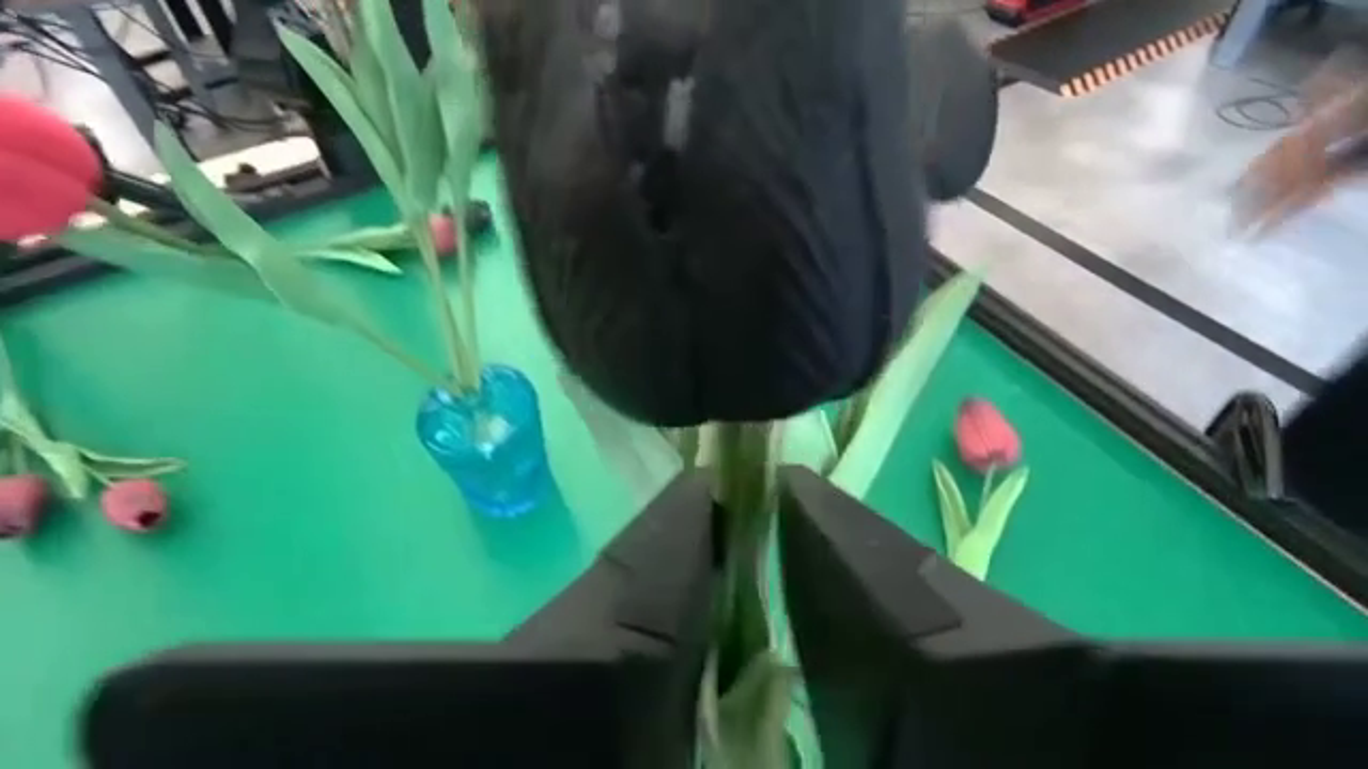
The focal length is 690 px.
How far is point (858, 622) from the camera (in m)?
0.076
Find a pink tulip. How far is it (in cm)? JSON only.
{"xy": [986, 436], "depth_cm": 42.2}
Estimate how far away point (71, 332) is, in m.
0.601
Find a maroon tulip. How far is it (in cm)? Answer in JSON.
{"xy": [22, 488], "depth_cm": 44.9}
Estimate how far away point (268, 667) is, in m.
0.034
